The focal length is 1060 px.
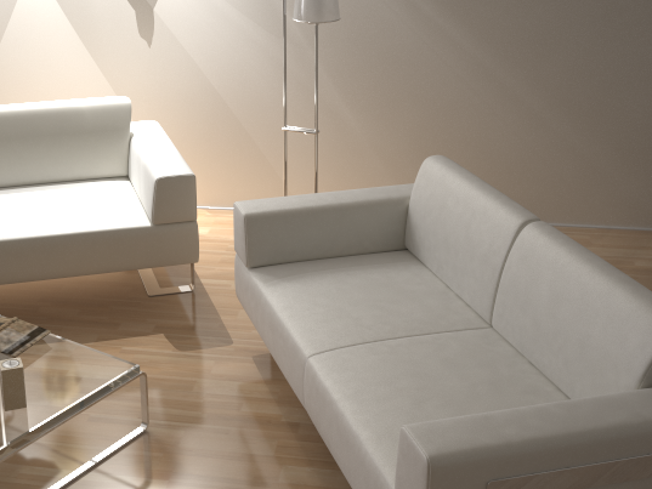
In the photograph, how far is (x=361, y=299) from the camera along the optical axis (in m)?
3.57

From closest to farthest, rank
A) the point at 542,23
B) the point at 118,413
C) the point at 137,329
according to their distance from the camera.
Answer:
the point at 118,413, the point at 137,329, the point at 542,23

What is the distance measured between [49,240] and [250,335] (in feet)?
2.88

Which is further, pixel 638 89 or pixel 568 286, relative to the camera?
pixel 638 89

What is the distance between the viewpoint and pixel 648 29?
195 inches

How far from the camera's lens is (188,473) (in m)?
3.33

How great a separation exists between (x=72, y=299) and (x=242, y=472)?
1.47 meters

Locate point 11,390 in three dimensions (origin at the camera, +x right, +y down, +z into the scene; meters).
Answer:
(-0.93, 0.43, 3.13)

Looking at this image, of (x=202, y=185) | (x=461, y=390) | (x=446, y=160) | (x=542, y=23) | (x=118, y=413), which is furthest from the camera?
(x=202, y=185)

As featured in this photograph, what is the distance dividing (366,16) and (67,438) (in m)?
2.57

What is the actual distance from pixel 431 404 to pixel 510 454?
1.71 feet

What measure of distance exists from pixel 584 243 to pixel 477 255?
5.96 feet

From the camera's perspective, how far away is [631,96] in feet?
16.7

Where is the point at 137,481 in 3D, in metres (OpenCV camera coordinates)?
(-0.58, 0.72, 3.28)

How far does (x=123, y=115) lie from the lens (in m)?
4.72

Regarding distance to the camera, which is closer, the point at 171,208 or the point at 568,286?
the point at 568,286

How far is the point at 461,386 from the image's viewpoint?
3055 millimetres

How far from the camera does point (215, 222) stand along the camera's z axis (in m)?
5.34

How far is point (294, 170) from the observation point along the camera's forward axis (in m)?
5.41

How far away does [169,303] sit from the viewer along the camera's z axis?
4.45 meters

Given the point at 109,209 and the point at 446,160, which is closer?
the point at 446,160

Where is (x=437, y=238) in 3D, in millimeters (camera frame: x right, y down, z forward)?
(381, -25, 3743)

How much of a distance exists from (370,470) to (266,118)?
9.34 feet
